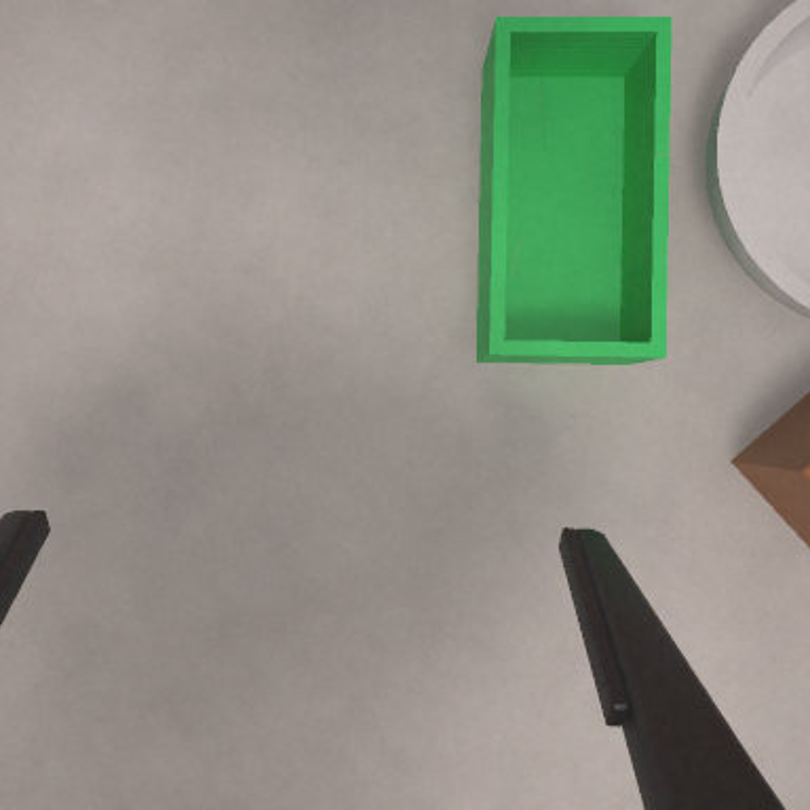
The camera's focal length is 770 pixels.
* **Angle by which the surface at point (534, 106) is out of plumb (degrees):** 90°
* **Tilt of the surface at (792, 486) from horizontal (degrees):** 90°
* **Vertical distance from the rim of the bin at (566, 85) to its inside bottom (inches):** 1 in
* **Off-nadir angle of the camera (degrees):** 1°
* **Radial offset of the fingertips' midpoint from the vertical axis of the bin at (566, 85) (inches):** 4 in
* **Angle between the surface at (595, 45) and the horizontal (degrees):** 90°
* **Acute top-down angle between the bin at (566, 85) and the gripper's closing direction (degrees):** 89°
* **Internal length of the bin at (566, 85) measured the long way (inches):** 3 in
